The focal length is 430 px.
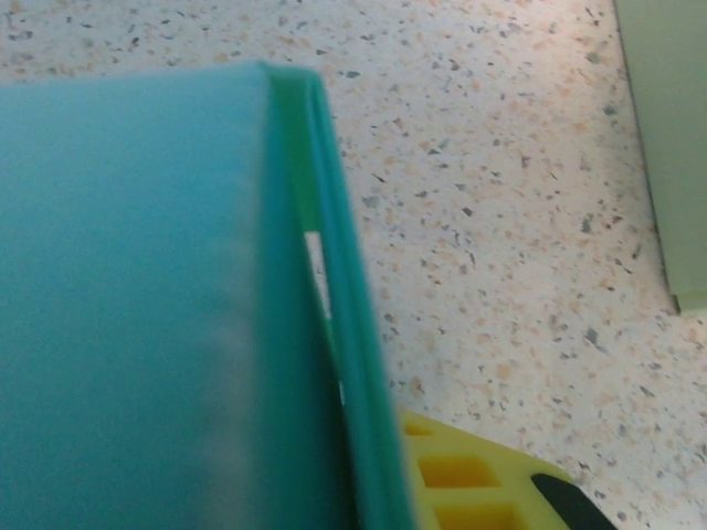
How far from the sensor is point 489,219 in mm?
123

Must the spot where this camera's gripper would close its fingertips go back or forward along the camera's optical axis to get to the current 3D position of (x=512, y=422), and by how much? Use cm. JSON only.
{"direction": "forward", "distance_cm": 2.2}

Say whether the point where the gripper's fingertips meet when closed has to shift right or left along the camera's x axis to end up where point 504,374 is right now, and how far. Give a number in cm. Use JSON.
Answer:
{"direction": "right", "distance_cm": 3.9}

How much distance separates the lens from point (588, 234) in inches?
4.85

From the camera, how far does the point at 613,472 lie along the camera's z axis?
0.115 meters

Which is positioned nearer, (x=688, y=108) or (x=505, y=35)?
(x=688, y=108)

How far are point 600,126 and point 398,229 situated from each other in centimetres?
6.9

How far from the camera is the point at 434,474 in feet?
0.230

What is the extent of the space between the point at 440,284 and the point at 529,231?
30 mm

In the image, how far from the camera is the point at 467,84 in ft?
0.420

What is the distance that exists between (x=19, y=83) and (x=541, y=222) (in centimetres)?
15.5

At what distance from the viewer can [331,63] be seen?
12.7cm

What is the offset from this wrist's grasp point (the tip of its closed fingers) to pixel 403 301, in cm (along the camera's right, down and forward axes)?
(1.2, -2.6, 2.6)

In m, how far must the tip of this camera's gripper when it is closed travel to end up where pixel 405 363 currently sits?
0.028

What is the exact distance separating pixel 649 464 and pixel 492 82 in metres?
0.116

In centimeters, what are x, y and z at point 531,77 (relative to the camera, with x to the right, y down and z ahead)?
(5.3, -5.8, 12.9)

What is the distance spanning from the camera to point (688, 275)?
0.113 m

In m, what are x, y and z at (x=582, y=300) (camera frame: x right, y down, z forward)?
(0.064, 0.009, 0.120)

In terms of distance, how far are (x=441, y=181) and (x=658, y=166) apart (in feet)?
0.200

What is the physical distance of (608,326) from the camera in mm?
120

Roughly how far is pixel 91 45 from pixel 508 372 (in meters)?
0.152

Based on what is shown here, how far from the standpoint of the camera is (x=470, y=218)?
0.123 metres

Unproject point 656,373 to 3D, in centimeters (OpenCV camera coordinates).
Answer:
(8.3, 2.9, 11.8)
